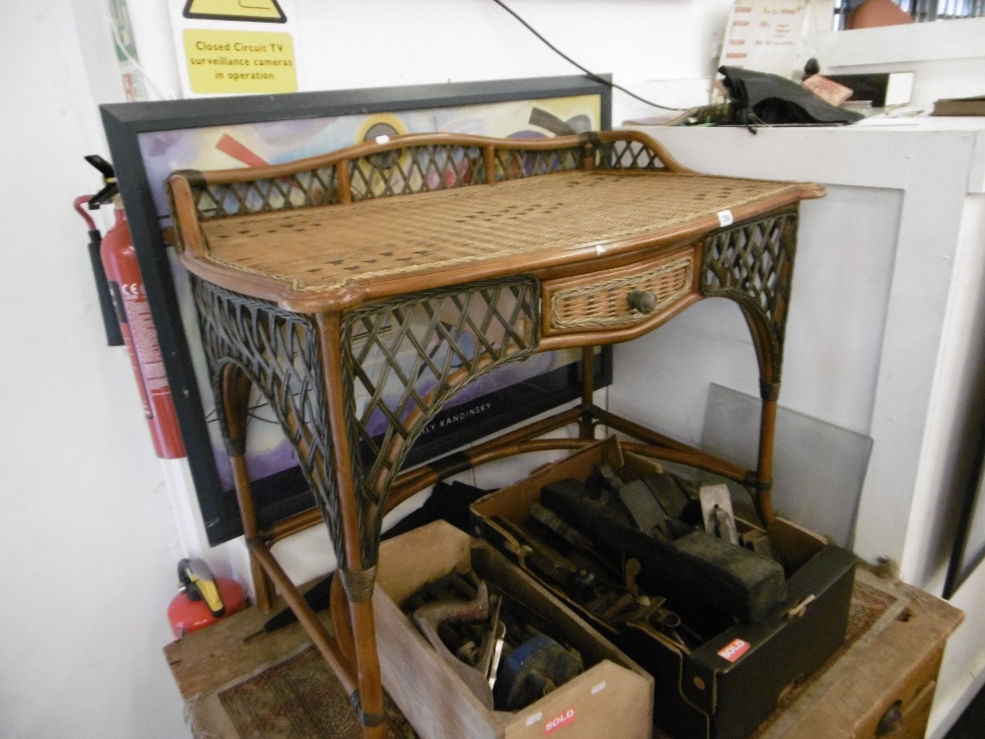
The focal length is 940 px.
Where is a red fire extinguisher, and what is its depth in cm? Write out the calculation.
Position in the image: (136, 320)
Edge pixels: (95, 155), (171, 456)
Size in pixels = √((171 − 95)² + (456 − 155)²) = 310 px
Real size ≈ 53.1 cm
Depth = focal length × real size ÷ size in pixels = 940 × 53.1 ÷ 310 = 161.0 cm
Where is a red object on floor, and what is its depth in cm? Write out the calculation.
Position in the image: (200, 611)
Edge pixels: (170, 623), (242, 590)
Size in pixels = √((242 − 170)² + (623 − 590)²) = 79 px
Real size ≈ 15.7 cm
Depth = focal length × real size ÷ size in pixels = 940 × 15.7 ÷ 79 = 186.8 cm
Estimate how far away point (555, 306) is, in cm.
137.9
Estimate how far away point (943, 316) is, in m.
1.69
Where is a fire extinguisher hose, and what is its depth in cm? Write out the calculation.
Position in the image: (99, 276)
Edge pixels: (82, 195), (115, 345)
Size in pixels = √((115 − 82)² + (345 − 195)²) = 154 px
Real size ≈ 27.0 cm
Depth = focal length × real size ÷ size in pixels = 940 × 27.0 ÷ 154 = 164.8 cm
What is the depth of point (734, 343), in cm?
207.9
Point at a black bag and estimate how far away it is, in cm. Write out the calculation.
Position in the image: (778, 100)
Edge pixels: (725, 87), (860, 119)
Size in pixels = √((860 − 725)² + (119 − 87)²) = 139 px
Real size ≈ 28.4 cm
Depth = focal length × real size ÷ size in pixels = 940 × 28.4 ÷ 139 = 192.1 cm
